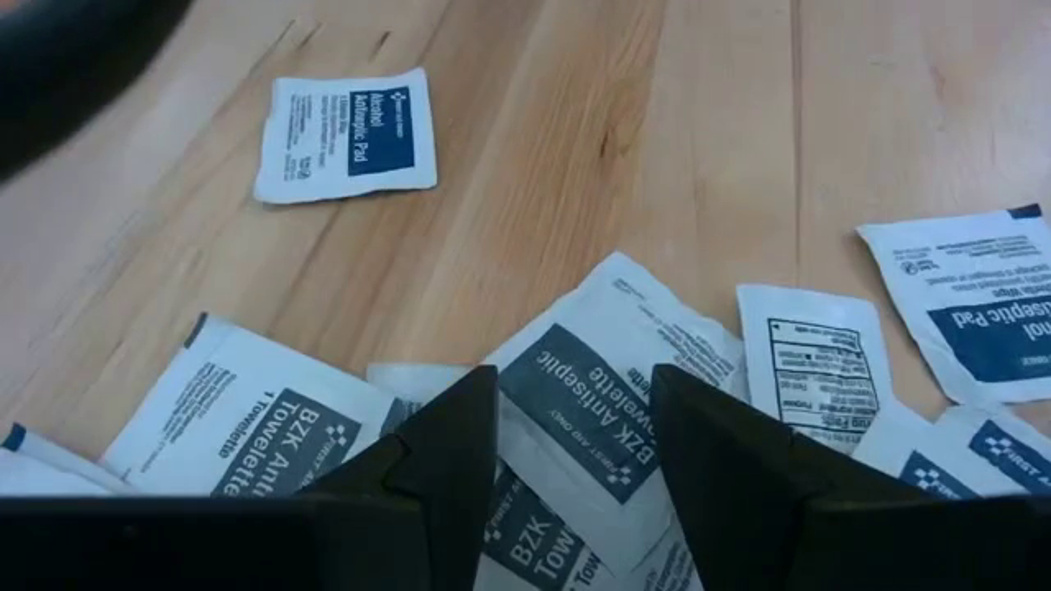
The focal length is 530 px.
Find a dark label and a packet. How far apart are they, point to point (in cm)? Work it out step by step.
Dark label: pixel (560, 383), depth ≈ 11.5 cm
Packet: pixel (348, 133), depth ≈ 15.9 cm
Difference across the image ≈ 9.1 cm
Depth difference = 15.9 - 11.5 = 4.4 cm
Straight-line distance = √(difference across the image² + depth difference²) = √(9.1² + 4.4²) = 10.1 cm
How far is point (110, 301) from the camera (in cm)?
13.1
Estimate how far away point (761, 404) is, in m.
0.112
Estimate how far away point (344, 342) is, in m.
0.124
